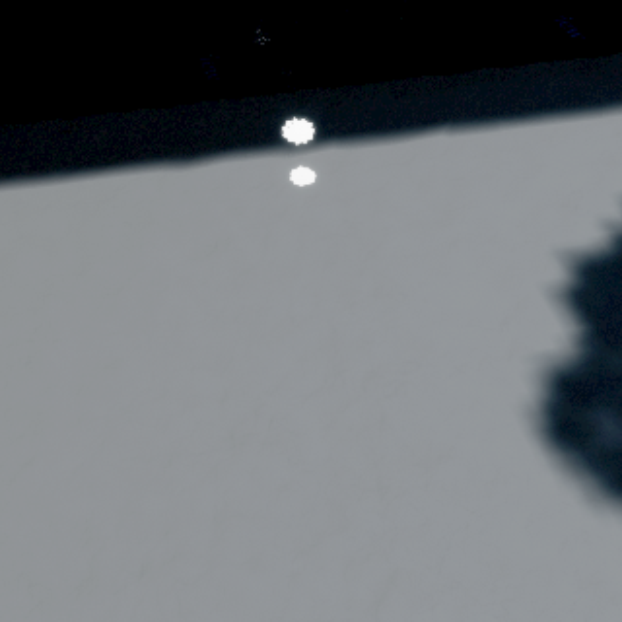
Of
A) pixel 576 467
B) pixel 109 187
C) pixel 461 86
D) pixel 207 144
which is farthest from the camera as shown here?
pixel 461 86

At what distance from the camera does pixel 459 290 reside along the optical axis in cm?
313

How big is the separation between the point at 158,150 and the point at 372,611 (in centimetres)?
255

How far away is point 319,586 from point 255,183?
2.04 m

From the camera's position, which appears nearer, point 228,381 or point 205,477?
point 205,477

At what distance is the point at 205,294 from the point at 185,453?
2.61ft

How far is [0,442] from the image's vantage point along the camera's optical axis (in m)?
2.45

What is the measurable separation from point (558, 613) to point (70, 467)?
1821 mm

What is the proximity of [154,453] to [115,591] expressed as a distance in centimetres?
51

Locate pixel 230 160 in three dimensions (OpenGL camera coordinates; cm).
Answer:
(-48, 88, -349)

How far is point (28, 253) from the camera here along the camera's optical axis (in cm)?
298

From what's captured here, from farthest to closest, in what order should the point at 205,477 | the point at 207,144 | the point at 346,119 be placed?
the point at 346,119, the point at 207,144, the point at 205,477

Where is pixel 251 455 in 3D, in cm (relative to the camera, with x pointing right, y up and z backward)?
(-25, -57, -255)

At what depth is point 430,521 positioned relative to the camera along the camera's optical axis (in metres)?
2.50

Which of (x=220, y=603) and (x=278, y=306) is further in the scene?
(x=278, y=306)

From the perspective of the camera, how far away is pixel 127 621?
2168 millimetres

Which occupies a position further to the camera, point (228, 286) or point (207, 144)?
point (207, 144)

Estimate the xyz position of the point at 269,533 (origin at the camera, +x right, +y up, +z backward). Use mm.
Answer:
(-173, -811, -2386)

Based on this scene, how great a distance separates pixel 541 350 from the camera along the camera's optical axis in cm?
298

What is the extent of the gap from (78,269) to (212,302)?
28.0 inches

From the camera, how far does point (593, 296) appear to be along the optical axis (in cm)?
319

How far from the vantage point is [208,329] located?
112 inches

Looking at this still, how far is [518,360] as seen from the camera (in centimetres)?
295
